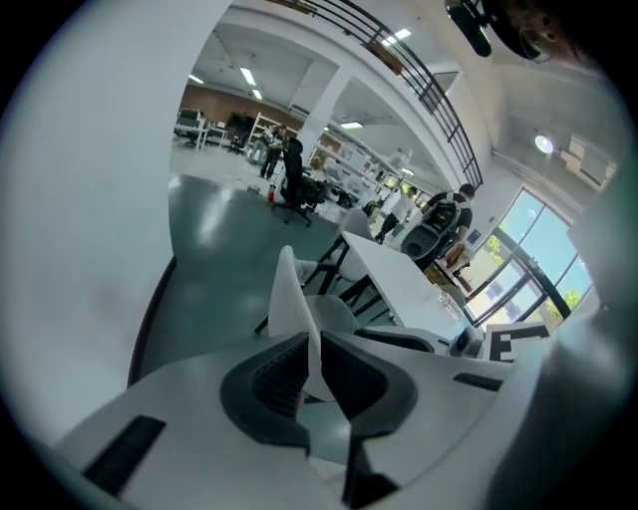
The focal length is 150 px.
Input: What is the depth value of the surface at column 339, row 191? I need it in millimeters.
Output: About 2829 millimeters.
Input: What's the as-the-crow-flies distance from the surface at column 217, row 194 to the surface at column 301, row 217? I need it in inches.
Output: approx 53.1 inches
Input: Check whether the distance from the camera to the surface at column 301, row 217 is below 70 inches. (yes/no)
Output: No
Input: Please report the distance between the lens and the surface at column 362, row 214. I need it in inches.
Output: Approximately 49.5 inches.
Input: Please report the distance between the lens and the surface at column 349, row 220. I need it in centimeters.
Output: The surface at column 349, row 220 sits about 115.5 centimeters away.
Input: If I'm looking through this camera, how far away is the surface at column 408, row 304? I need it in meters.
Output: It's 0.515 meters away.
